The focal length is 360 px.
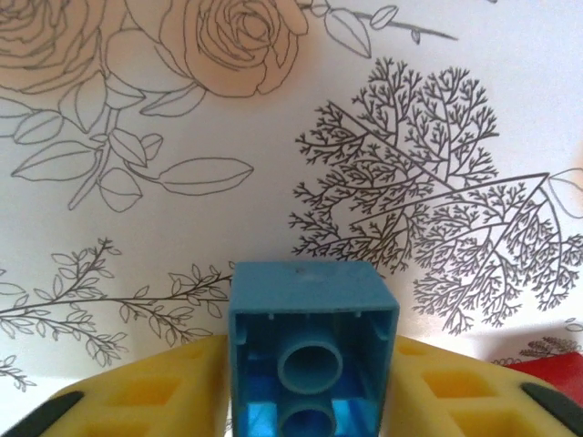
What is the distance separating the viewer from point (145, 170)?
0.252ft

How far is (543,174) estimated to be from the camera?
8.6 centimetres

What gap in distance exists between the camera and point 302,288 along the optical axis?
2.93 inches

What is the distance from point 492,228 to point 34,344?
119 millimetres

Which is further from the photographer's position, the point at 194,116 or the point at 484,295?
the point at 484,295

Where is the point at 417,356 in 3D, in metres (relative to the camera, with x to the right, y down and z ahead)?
(0.026, 0.029, 0.075)

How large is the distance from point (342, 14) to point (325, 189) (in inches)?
1.43

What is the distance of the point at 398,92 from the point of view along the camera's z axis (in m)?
0.077

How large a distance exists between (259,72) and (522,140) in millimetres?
63

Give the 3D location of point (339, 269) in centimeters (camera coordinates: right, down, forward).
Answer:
(1.1, 1.2, 8.4)

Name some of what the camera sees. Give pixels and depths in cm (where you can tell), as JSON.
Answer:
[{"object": "flowered table cover", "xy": [410, 91], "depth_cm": 7.7}, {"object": "blue brick", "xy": [311, 346]}, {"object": "blue lego", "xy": [311, 305], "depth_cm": 6.9}]

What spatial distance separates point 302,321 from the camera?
72 millimetres

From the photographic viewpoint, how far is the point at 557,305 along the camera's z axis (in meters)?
0.099

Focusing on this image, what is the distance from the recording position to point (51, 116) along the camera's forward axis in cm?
7.2

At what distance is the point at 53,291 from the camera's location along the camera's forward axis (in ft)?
0.274
